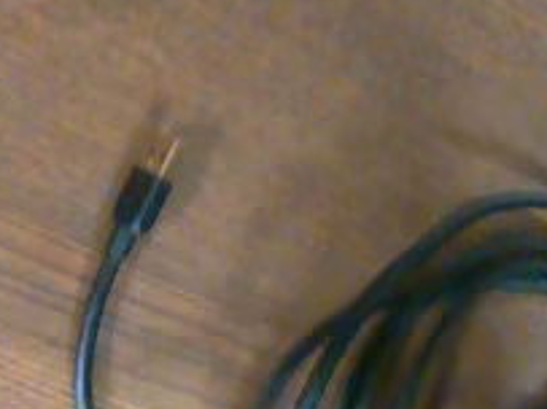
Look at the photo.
the spot at pixel (437, 14) z distance from camera: 0.301 m.
viewer distance to the spot at pixel (319, 216): 0.291 m.
depth at the spot at pixel (281, 203): 0.288 m.
depth of the spot at pixel (397, 316): 0.297 m.
the spot at pixel (30, 162) distance from lens: 0.269 m.
the spot at pixel (362, 364) depth (from camera): 0.294 m.
